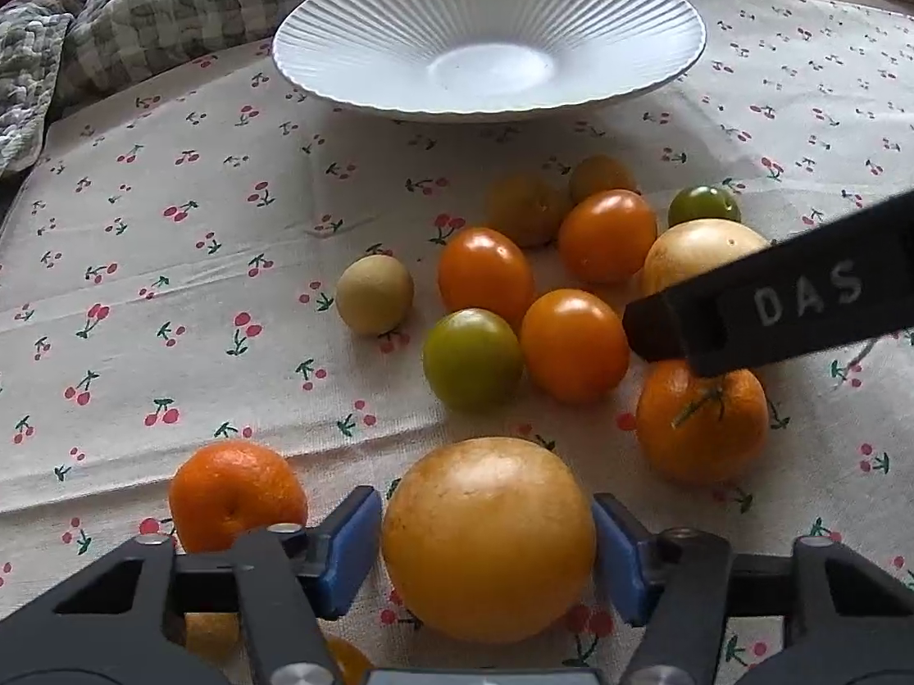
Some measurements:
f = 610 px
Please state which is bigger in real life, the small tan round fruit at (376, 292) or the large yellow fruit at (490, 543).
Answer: The large yellow fruit
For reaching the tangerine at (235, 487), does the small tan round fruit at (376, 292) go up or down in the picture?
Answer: Down
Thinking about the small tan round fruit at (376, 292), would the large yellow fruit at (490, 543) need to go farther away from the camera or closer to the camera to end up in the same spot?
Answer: Farther
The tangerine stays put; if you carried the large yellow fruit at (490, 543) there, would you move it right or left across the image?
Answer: Left
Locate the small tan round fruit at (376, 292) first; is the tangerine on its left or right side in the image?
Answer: Left
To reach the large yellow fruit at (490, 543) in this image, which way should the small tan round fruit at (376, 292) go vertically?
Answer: Down
